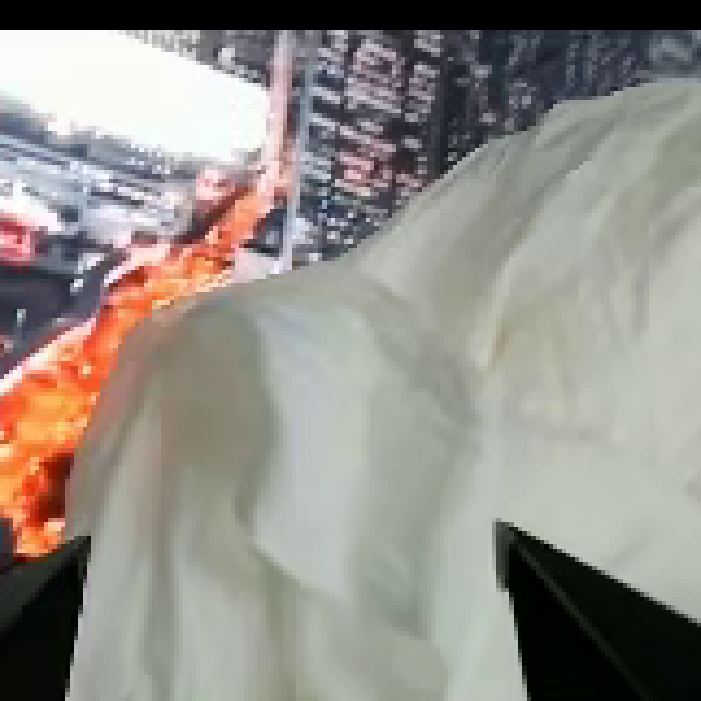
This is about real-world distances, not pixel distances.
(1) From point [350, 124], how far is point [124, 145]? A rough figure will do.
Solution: 4 in.
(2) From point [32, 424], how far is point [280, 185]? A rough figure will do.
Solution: 5 in.
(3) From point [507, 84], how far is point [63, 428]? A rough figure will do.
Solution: 10 in.
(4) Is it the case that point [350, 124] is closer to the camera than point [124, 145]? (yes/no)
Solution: No.
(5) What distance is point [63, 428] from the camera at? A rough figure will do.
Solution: 14 in.
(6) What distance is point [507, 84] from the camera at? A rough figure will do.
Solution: 19 in.
